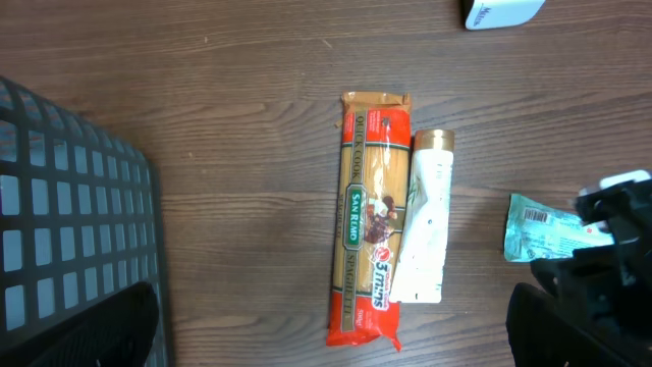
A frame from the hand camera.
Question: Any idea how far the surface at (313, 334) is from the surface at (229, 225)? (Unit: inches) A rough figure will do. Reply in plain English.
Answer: The straight-line distance between the surface at (313, 334) and the surface at (229, 225) is 7 inches.

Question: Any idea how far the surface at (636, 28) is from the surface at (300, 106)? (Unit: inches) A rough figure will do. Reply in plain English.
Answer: The straight-line distance between the surface at (636, 28) and the surface at (300, 106) is 18 inches.

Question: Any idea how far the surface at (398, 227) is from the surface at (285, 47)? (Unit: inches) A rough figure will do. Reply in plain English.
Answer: The straight-line distance between the surface at (398, 227) and the surface at (285, 47) is 11 inches.

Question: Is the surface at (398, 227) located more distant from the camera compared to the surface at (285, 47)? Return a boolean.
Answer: False

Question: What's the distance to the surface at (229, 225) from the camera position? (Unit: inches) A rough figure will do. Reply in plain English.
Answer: From the viewpoint of this photo, the surface at (229, 225) is 18 inches away.

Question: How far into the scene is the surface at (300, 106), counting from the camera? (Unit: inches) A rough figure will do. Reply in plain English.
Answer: From the look of it, the surface at (300, 106) is 18 inches from the camera.

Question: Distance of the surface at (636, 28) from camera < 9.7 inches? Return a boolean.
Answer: False

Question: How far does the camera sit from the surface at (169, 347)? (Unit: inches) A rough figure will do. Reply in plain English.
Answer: The distance from the camera to the surface at (169, 347) comes out to 17 inches.

